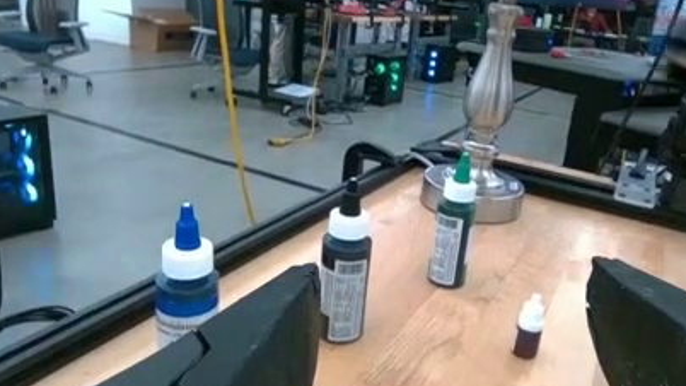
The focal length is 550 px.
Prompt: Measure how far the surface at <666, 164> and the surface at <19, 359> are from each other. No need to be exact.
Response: about 70 centimeters

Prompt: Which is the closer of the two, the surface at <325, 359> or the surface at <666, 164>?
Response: the surface at <325, 359>

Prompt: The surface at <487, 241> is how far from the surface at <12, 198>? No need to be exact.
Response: about 232 centimeters

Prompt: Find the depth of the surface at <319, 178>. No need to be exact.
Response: about 321 centimeters

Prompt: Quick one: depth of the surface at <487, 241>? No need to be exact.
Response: about 59 centimeters

